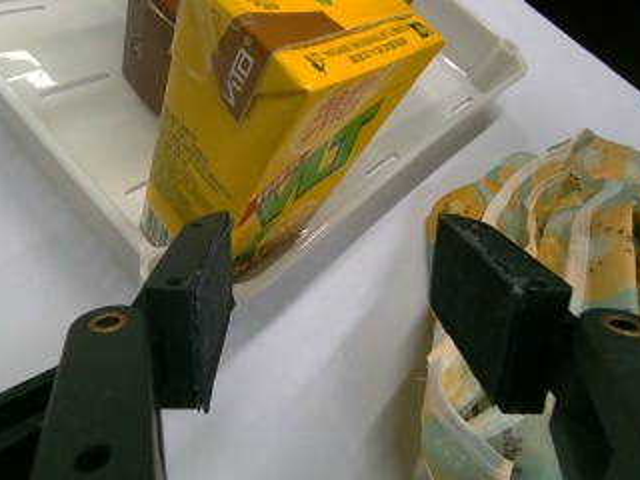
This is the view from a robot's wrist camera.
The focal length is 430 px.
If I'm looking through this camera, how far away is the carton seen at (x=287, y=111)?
It's 95 mm away.
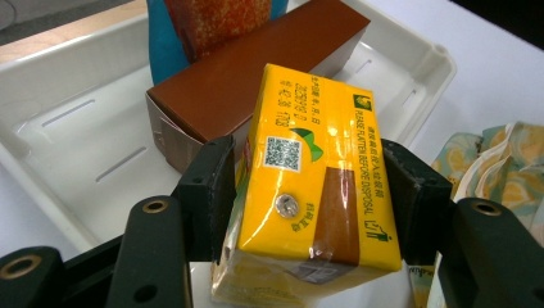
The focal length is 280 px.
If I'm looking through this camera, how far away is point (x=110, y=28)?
It's 185 mm away.
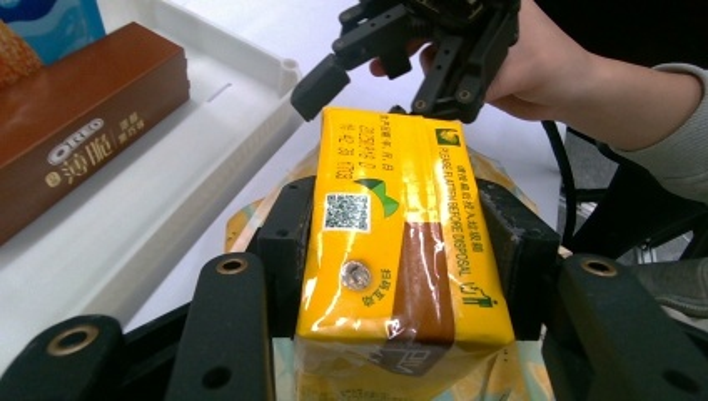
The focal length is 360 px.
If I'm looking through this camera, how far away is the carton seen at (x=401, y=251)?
It's 80 mm away.
